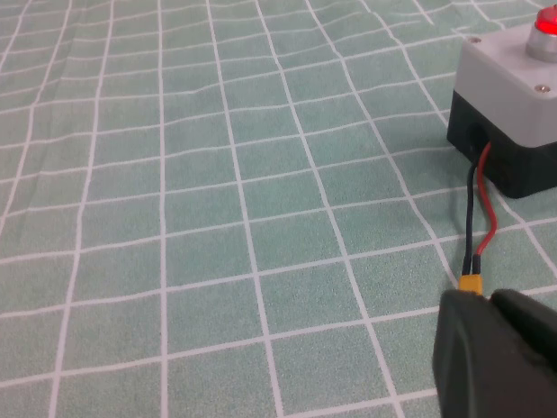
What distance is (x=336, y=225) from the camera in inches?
11.94

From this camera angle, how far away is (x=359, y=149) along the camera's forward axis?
0.353m

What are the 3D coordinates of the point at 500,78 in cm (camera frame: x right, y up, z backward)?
(11.5, 6.7, -28.7)

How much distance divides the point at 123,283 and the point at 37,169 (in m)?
0.130

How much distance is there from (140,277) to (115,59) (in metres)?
0.258

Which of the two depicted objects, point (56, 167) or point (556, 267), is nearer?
point (556, 267)

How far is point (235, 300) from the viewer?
0.888ft

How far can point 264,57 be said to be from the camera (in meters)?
0.456

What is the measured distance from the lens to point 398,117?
1.229ft

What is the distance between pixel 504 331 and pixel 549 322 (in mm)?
11

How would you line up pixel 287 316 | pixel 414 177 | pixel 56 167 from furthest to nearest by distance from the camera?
pixel 56 167 → pixel 414 177 → pixel 287 316

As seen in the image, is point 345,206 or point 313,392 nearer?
point 313,392

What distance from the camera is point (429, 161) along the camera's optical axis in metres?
0.337

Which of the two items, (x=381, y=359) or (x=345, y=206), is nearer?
(x=381, y=359)

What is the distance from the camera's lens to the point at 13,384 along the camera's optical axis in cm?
24.5

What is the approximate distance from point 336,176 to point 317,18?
8.94 inches

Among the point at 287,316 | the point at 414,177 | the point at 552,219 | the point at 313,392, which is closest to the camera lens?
the point at 313,392

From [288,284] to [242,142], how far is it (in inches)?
5.08

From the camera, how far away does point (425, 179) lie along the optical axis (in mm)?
325

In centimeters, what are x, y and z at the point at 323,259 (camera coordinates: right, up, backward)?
(2.4, -2.7, -28.5)

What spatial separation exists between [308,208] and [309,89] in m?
0.131

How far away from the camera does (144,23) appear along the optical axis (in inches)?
20.63

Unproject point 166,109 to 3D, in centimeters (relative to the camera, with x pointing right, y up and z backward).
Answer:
(-8.4, 7.5, -40.8)
